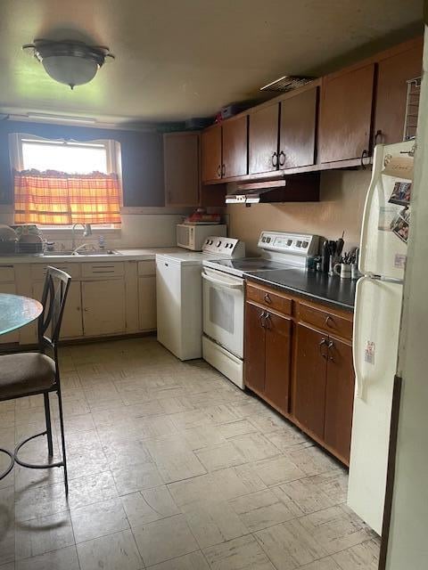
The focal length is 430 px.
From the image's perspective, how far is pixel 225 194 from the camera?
457cm

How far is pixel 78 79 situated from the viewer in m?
2.59

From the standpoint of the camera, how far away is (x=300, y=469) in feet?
7.27

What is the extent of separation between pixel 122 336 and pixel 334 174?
2.63 meters

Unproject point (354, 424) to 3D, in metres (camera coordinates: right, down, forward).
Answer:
(0.61, 0.61, 1.85)

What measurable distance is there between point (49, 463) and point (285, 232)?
2403 mm

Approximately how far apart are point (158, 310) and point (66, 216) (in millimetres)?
1426

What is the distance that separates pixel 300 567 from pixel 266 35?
248 cm

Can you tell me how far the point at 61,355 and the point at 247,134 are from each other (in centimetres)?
257

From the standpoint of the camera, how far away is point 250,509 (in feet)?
6.30

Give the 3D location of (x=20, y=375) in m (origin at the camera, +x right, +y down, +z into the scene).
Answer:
(-0.90, 0.42, 1.98)

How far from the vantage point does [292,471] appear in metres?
2.20

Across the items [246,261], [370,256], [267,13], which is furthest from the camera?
[246,261]

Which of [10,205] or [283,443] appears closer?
[283,443]

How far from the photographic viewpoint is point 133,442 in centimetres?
248

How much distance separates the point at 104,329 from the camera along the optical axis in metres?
4.24

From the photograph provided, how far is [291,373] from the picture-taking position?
2.53 m

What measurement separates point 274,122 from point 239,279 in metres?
1.19

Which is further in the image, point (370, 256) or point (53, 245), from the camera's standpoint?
point (53, 245)

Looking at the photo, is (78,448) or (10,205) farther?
(10,205)

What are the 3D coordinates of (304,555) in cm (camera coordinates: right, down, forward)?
(36, 107, 167)

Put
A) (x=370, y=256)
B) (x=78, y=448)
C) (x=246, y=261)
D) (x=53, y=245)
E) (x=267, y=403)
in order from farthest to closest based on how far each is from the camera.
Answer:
(x=53, y=245), (x=246, y=261), (x=267, y=403), (x=78, y=448), (x=370, y=256)

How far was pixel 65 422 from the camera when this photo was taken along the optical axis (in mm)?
2697
